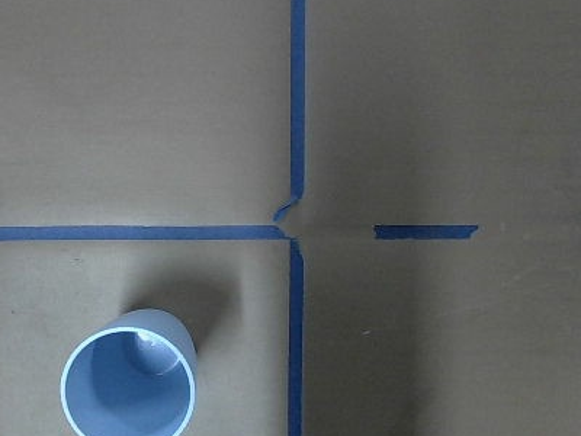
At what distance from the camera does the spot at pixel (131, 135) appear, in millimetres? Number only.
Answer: 471
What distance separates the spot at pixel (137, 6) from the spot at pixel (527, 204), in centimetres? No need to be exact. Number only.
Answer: 31
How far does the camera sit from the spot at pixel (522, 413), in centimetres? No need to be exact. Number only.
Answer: 51
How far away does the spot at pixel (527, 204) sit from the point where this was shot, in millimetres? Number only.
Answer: 490
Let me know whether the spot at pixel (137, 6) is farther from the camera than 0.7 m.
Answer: No
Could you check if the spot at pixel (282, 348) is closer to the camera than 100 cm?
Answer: Yes
